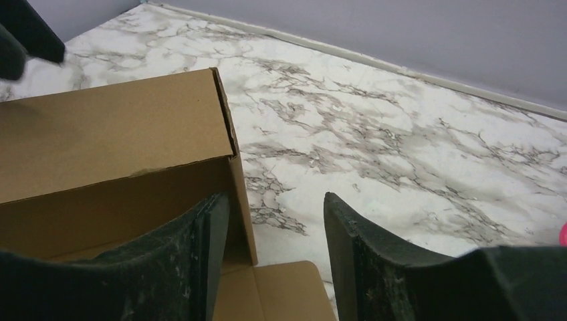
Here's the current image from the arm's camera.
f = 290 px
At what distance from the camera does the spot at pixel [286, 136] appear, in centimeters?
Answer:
38
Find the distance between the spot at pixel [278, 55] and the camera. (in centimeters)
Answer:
50
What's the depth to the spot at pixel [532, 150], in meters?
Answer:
0.37
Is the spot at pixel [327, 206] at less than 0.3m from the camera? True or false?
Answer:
true
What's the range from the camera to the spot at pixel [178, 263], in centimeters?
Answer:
8
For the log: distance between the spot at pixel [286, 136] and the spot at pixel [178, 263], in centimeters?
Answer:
31
